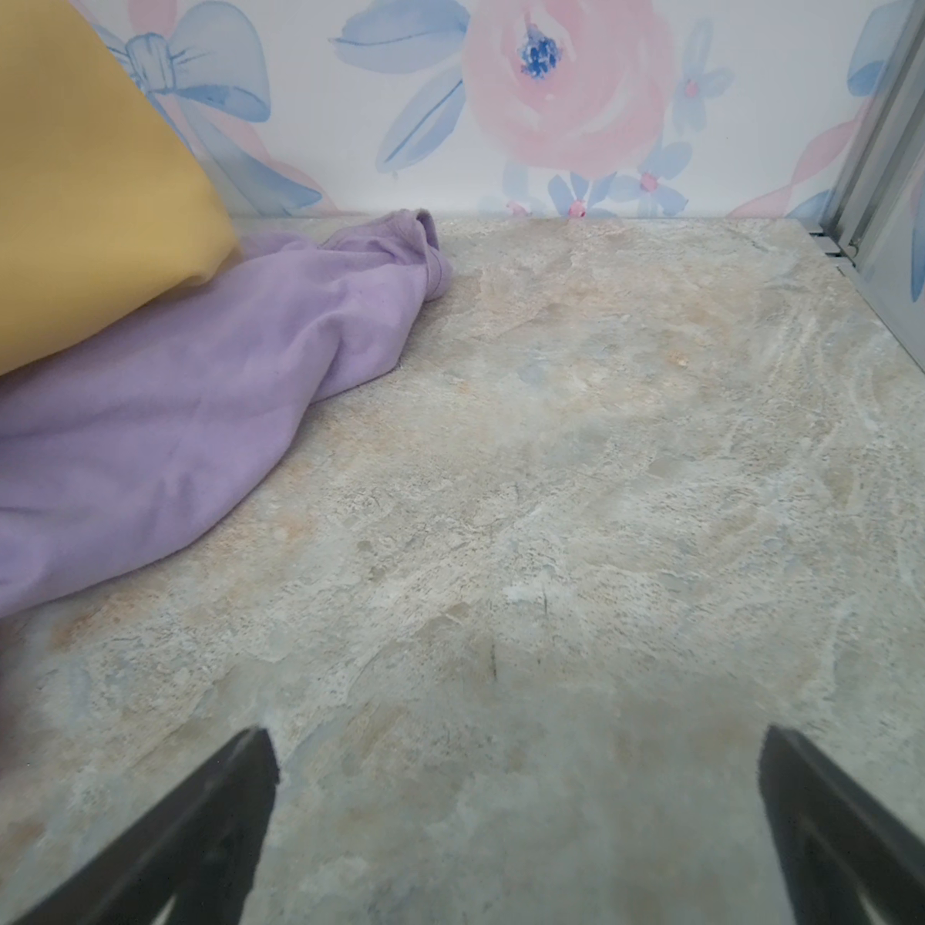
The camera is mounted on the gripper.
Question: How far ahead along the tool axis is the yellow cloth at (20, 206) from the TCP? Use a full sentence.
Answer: The forward offset of the yellow cloth at (20, 206) from the gripper's fingertips along the tool axis is 0.128 m.

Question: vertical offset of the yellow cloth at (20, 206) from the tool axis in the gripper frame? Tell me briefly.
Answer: You'd move 0.081 m up.

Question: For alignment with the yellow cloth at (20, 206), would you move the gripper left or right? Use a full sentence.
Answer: The side of the gripper that the yellow cloth at (20, 206) is on is the left.

